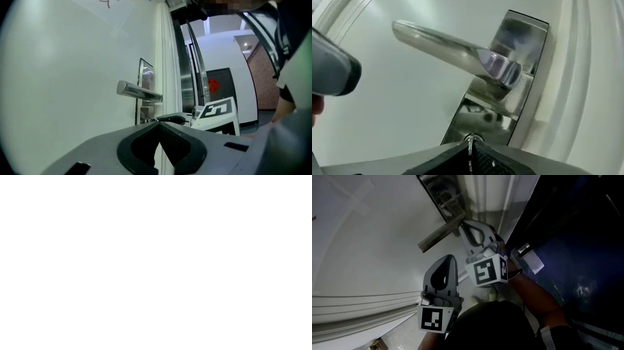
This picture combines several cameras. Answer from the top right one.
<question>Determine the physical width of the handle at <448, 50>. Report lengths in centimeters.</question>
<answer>~2.2 centimeters</answer>
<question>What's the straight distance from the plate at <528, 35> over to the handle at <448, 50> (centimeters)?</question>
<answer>~12.7 centimeters</answer>
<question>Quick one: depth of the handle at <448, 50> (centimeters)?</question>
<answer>~9.2 centimeters</answer>
